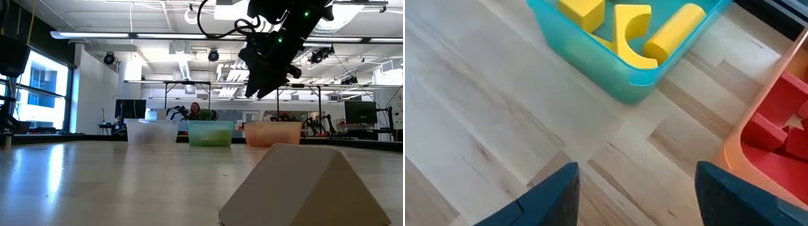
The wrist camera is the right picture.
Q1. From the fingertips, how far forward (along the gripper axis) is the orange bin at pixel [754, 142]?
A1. About 11.8 cm.

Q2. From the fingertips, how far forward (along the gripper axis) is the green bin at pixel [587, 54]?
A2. About 13.1 cm.

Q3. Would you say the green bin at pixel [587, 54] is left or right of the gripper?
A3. Left.

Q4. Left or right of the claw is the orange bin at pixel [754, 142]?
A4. Right.

